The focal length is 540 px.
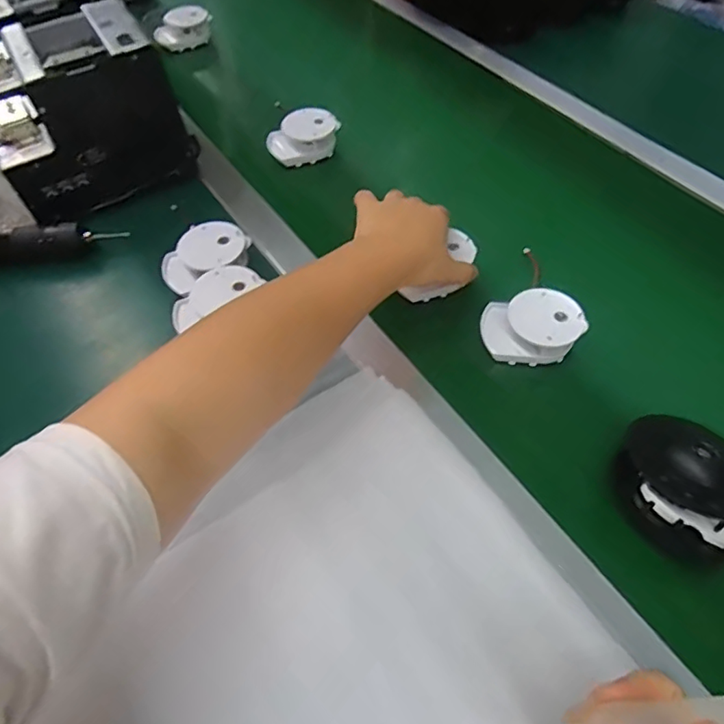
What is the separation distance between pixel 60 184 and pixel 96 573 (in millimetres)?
470

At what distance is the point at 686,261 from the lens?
1.020 metres

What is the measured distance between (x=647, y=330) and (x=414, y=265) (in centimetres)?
86.9

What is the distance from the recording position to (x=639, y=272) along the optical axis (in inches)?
43.27

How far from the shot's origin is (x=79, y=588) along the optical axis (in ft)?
0.708

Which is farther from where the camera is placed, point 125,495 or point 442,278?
point 442,278

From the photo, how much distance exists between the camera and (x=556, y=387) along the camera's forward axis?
121.7cm

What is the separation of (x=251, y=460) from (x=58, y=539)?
0.656 feet

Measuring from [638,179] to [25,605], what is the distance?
3.865 feet

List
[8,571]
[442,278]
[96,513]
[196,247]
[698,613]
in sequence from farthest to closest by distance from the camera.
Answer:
1. [698,613]
2. [196,247]
3. [442,278]
4. [96,513]
5. [8,571]

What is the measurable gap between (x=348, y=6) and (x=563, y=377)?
884 mm

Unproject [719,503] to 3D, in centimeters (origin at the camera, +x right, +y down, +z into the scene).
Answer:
(24.2, 9.6, 36.2)

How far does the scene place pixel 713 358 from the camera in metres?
0.999

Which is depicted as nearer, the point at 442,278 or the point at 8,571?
the point at 8,571

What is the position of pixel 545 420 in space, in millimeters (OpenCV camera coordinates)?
(417, 134, 1217)

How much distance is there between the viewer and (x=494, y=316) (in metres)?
0.493

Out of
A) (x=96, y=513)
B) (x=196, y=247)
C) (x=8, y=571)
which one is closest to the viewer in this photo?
(x=8, y=571)

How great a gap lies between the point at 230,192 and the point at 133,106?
0.410 ft

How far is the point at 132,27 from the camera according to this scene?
54.0 cm

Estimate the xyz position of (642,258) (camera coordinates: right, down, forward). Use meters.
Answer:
(0.571, -0.210, 1.092)

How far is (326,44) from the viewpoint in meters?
1.126

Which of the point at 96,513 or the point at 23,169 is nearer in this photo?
the point at 96,513

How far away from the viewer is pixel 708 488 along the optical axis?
1.217ft
